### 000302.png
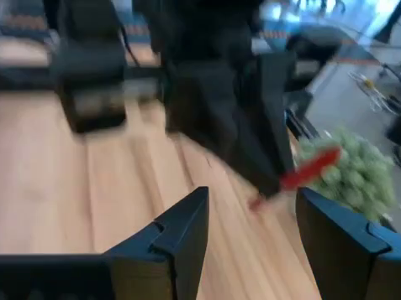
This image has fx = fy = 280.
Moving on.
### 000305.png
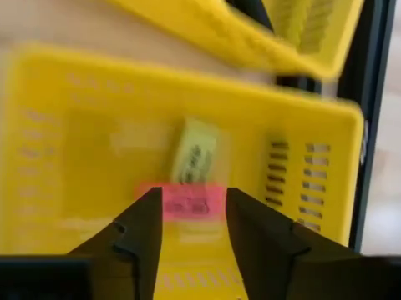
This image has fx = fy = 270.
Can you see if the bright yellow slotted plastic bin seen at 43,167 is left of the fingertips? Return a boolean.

true

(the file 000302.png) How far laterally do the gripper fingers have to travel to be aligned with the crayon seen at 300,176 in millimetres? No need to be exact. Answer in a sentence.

The horizontal offset in the image from the tool tip to the crayon seen at 300,176 is 22 mm to the right.

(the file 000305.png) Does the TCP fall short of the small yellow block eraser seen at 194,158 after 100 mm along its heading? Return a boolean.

false

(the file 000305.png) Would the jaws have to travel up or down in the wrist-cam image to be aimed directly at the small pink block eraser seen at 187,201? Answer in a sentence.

From the wrist cam's viewpoint, getting the tool on the small pink block eraser seen at 187,201 means going down.

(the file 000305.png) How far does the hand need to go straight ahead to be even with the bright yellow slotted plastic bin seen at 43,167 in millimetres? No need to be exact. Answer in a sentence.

Depth-wise, along the approach, the bright yellow slotted plastic bin seen at 43,167 lies in front of the fingers by 12 mm.

